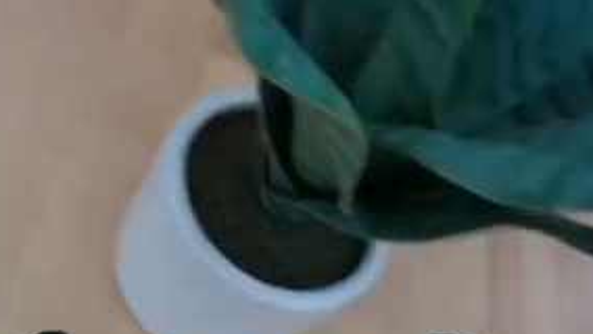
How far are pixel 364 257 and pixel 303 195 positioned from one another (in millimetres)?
49

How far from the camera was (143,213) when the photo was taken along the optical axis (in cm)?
25.9

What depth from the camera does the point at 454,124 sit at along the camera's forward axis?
201mm

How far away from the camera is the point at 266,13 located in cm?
12.5

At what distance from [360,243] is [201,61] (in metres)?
0.165

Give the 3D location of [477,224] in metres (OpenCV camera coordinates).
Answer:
(0.043, 0.015, 0.174)

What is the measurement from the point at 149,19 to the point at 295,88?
275mm

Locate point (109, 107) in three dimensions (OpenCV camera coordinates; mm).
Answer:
(-94, -30, 333)

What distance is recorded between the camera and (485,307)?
38.0cm

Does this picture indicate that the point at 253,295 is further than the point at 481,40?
Yes

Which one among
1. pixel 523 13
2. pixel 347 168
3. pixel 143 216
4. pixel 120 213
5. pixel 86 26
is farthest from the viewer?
pixel 86 26

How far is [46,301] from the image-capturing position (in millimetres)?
264

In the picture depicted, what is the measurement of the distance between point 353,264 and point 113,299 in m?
0.104

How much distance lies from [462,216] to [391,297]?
0.184 metres

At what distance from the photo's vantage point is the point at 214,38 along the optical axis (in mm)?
394

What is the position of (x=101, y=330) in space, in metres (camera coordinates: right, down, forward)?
(-0.082, 0.068, 0.269)

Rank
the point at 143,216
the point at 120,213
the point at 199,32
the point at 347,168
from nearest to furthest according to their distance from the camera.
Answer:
the point at 347,168 < the point at 143,216 < the point at 120,213 < the point at 199,32

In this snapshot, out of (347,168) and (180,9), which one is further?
(180,9)

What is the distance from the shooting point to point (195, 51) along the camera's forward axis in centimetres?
38.1

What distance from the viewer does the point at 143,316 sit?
0.273 metres

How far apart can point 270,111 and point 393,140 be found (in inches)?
1.66

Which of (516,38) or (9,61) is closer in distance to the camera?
(516,38)

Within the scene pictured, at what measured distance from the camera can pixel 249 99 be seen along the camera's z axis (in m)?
0.273
